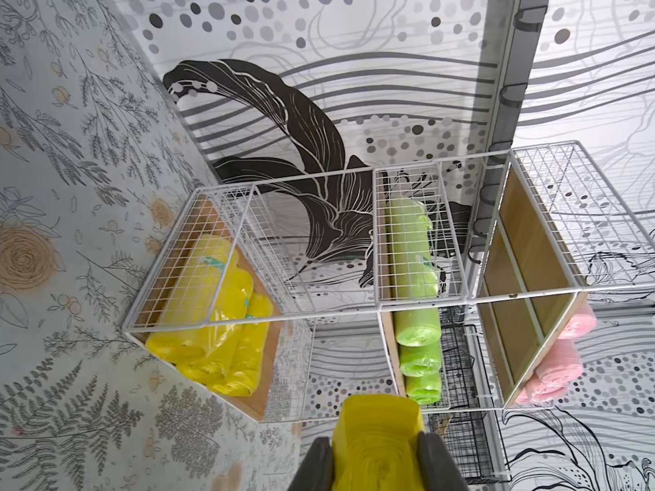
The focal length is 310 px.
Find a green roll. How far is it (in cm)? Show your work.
Location: (423, 387)
Edges: (407, 392), (441, 386)
Span in pixels = √((441 − 407)² + (392 − 386)²) = 35 px
Actual span ≈ 4.9 cm
Depth = focal length × actual span / span in pixels = 310 × 4.9 / 35 = 43.4 cm
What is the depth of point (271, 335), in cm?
56.0
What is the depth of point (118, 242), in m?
0.287
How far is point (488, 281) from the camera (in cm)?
50.4
